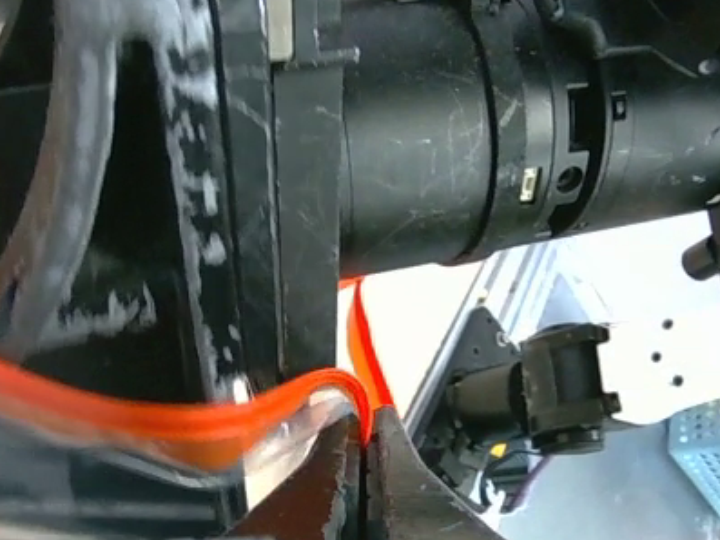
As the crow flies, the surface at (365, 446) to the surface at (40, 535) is 0.055 m.
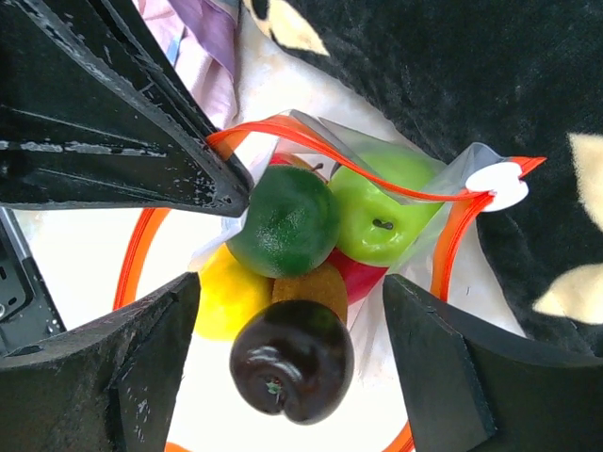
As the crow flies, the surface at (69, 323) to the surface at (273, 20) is 0.369 m.
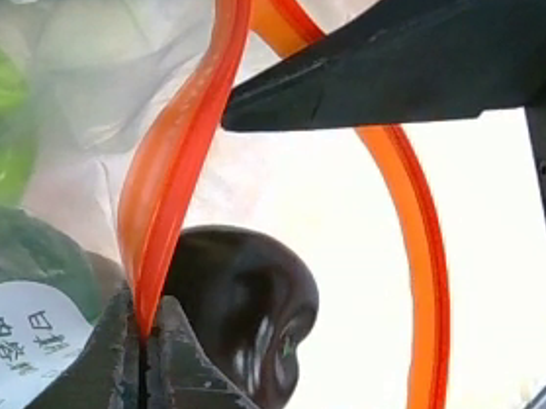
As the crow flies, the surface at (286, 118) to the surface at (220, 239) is 0.058 m.
